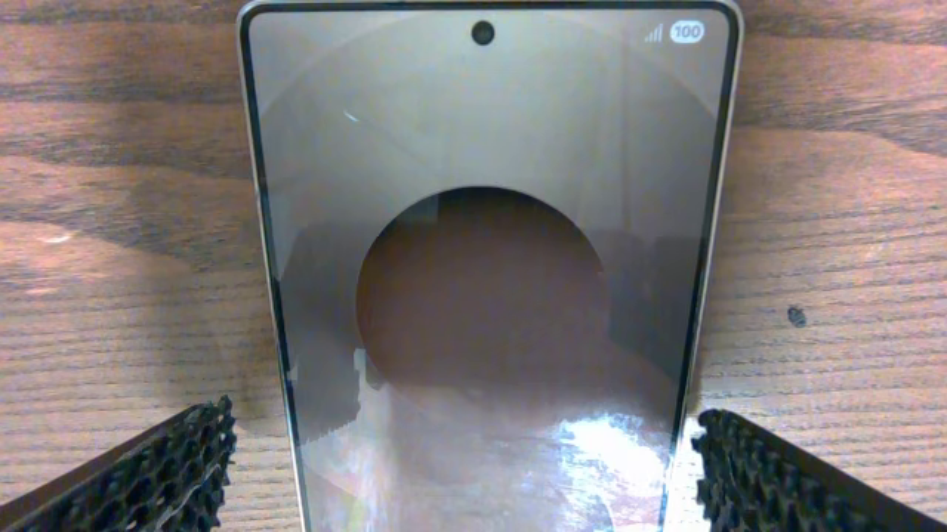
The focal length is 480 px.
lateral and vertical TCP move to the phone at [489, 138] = Right 0 in; up 2 in
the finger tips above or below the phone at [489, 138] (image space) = Below
